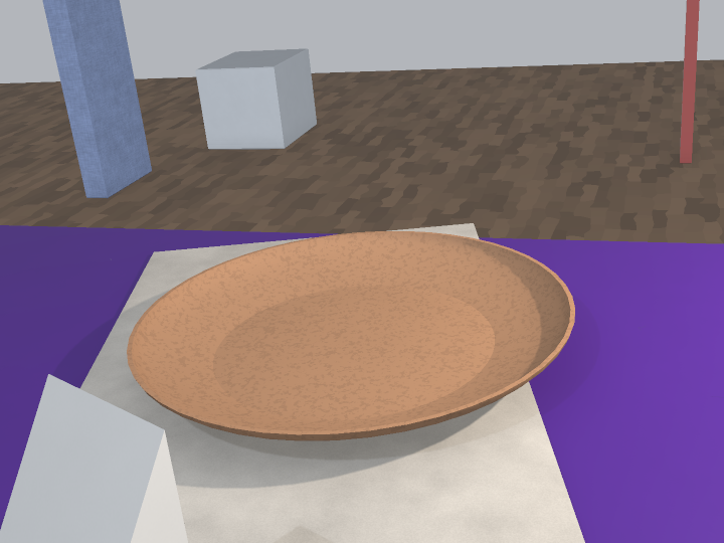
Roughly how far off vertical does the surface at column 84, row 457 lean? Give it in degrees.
34 degrees
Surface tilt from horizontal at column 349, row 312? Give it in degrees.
0 degrees
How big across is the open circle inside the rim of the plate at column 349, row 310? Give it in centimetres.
25.2 cm
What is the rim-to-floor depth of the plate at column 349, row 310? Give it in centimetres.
2.2 cm
